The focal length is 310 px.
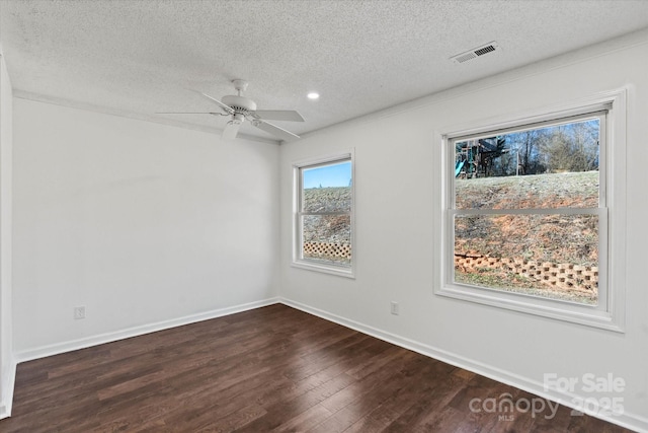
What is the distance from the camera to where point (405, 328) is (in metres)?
3.36

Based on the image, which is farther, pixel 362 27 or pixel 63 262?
pixel 63 262

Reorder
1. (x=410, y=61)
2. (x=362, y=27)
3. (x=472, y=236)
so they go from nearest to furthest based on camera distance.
(x=362, y=27)
(x=410, y=61)
(x=472, y=236)

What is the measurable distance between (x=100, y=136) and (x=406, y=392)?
13.0 ft

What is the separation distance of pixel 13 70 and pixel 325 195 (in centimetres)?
337

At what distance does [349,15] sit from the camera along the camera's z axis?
1.91 meters

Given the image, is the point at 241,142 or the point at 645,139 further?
the point at 241,142

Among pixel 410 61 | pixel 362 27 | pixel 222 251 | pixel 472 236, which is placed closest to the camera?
pixel 362 27

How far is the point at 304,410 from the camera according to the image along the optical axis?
2.27 m

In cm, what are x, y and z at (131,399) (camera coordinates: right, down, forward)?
(-147, 139, 240)

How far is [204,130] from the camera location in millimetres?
4199

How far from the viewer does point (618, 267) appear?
84.4 inches

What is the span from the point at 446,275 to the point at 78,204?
153 inches

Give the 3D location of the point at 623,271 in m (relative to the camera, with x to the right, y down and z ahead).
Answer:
(2.02, 0.37, 2.12)

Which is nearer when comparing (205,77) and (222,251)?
(205,77)

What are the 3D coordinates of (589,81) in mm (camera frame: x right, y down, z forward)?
(1910, -968, 2258)

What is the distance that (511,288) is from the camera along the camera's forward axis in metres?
2.76

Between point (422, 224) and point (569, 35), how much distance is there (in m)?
1.82

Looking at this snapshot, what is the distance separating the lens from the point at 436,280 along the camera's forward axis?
3100 mm

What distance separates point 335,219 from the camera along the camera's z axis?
14.5 ft

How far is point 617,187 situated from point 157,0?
123 inches

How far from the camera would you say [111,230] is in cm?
354

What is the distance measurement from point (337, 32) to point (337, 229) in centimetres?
271
